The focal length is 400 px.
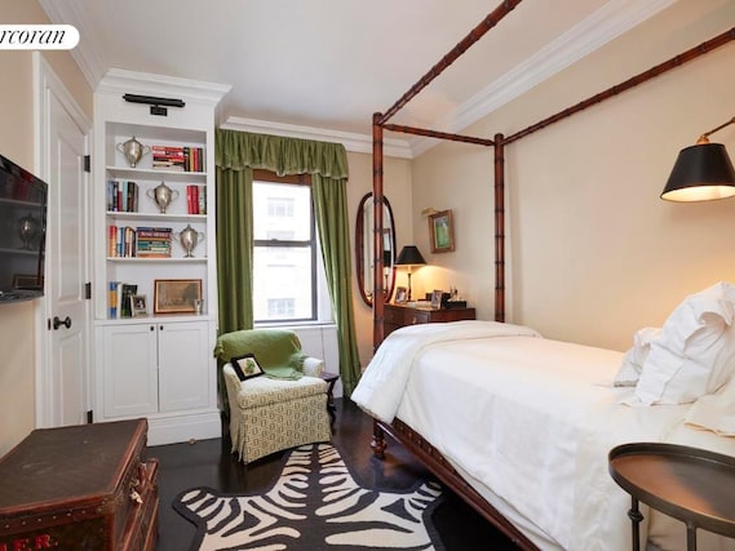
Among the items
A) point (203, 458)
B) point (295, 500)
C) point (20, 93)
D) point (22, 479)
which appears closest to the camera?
point (22, 479)

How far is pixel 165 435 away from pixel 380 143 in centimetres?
262

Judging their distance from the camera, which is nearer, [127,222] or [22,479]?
[22,479]

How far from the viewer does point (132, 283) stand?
3155 mm

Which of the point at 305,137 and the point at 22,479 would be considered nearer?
the point at 22,479

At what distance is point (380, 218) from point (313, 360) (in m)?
1.26

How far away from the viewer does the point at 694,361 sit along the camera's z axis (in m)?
1.24

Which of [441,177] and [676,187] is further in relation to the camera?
[441,177]

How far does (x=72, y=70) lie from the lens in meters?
2.35

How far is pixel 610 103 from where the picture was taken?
2432mm

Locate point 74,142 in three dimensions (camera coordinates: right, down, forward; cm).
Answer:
(-182, -83, 241)

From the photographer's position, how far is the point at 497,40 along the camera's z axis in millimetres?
2593

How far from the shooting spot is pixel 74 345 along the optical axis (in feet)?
7.79

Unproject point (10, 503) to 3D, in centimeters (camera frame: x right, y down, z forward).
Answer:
(-99, 63, 107)

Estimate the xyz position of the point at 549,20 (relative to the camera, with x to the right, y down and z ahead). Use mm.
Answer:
(1073, -1513, 2403)

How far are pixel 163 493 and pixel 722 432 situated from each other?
8.15ft

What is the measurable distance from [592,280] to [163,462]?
3010 mm

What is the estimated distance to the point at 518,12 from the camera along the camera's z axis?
2.31m

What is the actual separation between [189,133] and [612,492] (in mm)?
3390

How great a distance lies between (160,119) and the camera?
2.98m

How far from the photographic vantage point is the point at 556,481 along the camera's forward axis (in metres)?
1.26

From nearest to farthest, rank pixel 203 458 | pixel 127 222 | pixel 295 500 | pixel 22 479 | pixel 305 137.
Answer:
pixel 22 479 < pixel 295 500 < pixel 203 458 < pixel 127 222 < pixel 305 137

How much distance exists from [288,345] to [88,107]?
7.33ft
